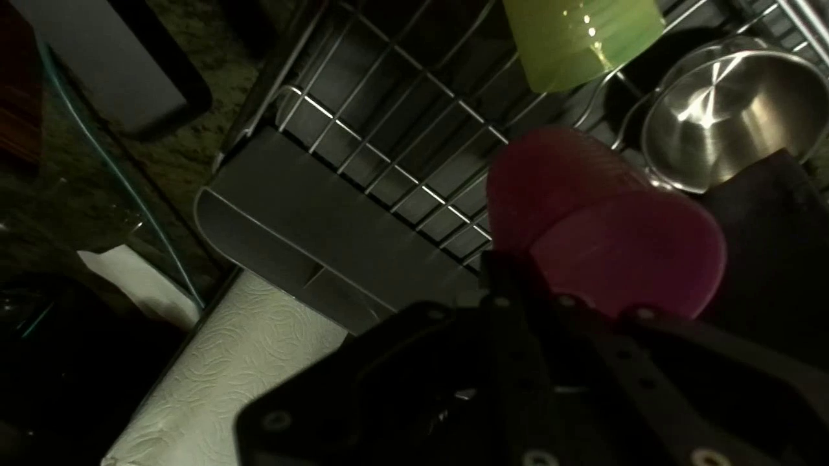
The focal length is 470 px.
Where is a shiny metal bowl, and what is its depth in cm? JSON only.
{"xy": [731, 123], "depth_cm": 29.0}
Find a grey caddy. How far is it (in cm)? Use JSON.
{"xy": [337, 220], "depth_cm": 39.3}
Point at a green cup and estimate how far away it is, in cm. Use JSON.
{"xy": [583, 45], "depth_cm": 23.9}
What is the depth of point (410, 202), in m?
0.44
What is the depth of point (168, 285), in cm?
70.0
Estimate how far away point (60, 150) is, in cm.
57.6
